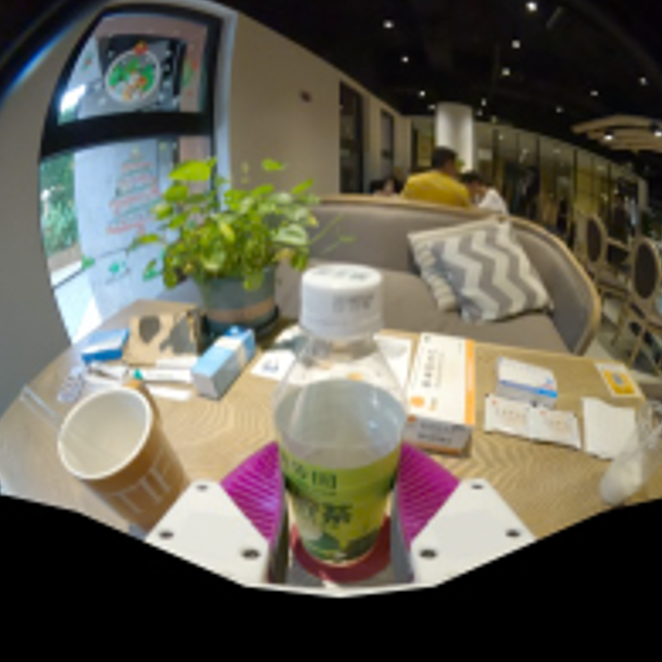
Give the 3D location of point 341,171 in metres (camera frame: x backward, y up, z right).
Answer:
(-3.441, 2.058, 0.117)

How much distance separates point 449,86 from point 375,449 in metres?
5.33

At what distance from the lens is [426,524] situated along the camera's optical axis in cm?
7.5

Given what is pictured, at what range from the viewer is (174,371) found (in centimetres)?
39.6

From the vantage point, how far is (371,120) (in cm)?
385.1

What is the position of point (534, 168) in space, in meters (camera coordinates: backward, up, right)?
(-4.025, 3.166, 3.920)

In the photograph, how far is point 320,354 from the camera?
0.10m

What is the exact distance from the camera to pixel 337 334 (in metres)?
0.09

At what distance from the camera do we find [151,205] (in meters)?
1.22

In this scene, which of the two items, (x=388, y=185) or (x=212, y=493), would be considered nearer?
(x=212, y=493)

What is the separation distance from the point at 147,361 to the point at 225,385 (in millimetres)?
167

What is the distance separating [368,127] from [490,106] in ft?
8.48

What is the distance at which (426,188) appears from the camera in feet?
5.64

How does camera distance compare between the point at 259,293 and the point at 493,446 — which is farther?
the point at 259,293

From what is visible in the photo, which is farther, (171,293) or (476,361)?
(171,293)

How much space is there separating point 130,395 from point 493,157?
6.28 m

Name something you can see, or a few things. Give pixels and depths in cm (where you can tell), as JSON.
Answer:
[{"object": "patterned cushion", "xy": [476, 269], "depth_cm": 97.5}, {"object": "wooden table", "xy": [504, 460], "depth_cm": 26.0}, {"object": "clear plastic bottle", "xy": [341, 426]}, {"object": "tissue box", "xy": [164, 337], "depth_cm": 44.5}, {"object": "potted green plant", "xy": [232, 235], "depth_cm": 36.5}, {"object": "beige paper cup", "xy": [117, 453], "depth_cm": 18.2}]

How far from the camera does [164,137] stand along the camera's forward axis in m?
1.13
